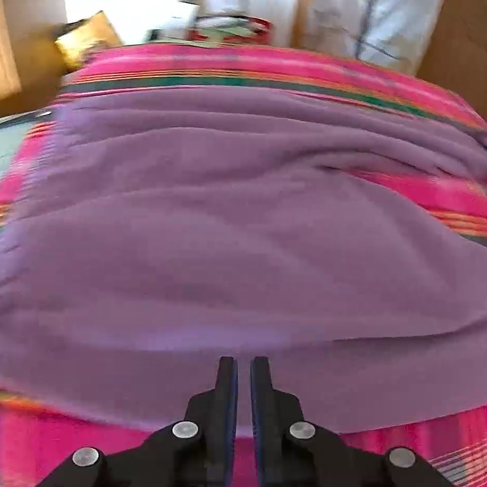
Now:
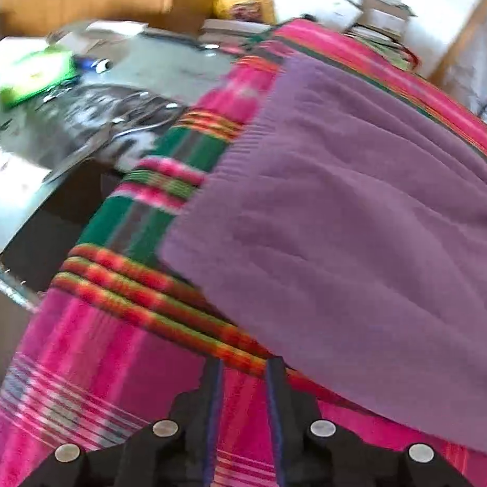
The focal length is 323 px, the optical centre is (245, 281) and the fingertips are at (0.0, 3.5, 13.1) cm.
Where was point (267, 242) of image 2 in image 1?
[10, 309]
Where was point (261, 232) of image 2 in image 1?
[6, 302]
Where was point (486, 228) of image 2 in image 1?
[292, 166]
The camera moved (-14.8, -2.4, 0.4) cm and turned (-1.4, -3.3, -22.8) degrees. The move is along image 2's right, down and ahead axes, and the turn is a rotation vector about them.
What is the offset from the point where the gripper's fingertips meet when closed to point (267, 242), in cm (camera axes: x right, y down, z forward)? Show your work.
Match in image 1: (10, 309)
Lens distortion: too large to triangulate
Depth ≈ 17.4 cm
Right of the camera = (x − centre x) × depth ÷ focal length = (267 − 245) × 17.4 ÷ 323 = 1.2 cm
Down from the camera = (y − centre y) × depth ÷ focal length = (242 − 281) × 17.4 ÷ 323 = -2.1 cm
Offset = (right, down, depth) − fingertips = (1.2, -2.1, 17.4) − (0.0, 3.5, 13.1) = (1.2, -5.6, 4.3) cm
Between the fingers? no
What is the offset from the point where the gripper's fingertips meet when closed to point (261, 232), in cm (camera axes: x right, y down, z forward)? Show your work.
Match in image 1: (6, 302)
Lens distortion: too large to triangulate
Depth ≈ 17.5 cm
Right of the camera = (x − centre x) × depth ÷ focal length = (261 − 245) × 17.5 ÷ 323 = 0.9 cm
Down from the camera = (y − centre y) × depth ÷ focal length = (232 − 281) × 17.5 ÷ 323 = -2.7 cm
Offset = (right, down, depth) − fingertips = (0.9, -2.7, 17.5) − (0.0, 3.5, 13.1) = (0.9, -6.2, 4.4) cm
Between the fingers? no
